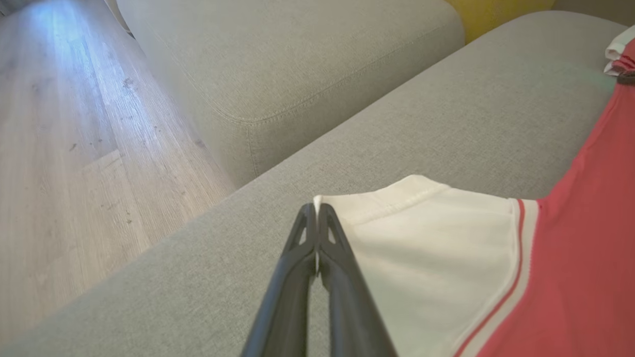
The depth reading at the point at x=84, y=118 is 38.1 inches.
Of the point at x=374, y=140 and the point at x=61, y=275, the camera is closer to the point at x=374, y=140.
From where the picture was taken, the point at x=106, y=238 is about 25.7 inches away.
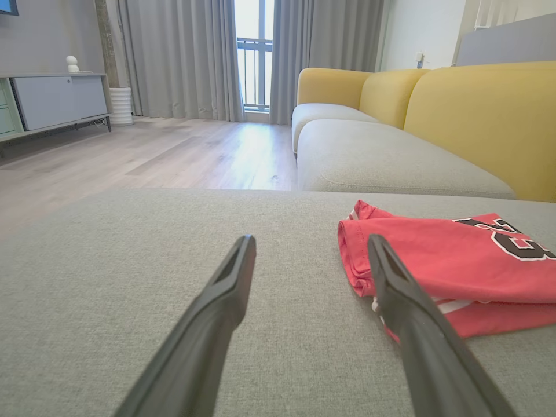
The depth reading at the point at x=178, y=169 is 71.1 inches.
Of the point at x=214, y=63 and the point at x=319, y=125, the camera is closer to the point at x=319, y=125.
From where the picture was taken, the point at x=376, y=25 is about 126.1 inches away.
